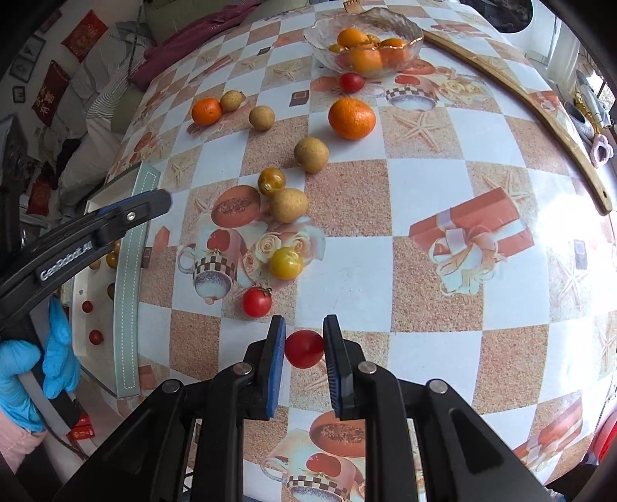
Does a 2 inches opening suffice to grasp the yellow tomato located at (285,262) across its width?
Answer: yes
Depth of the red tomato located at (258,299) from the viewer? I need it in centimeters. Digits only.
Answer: 15.9
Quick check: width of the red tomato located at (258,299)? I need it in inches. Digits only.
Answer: 0.8
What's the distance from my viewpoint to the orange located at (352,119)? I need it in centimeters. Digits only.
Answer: 15.0
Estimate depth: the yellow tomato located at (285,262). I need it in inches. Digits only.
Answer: 6.1
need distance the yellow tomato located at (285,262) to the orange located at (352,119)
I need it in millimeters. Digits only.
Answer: 116
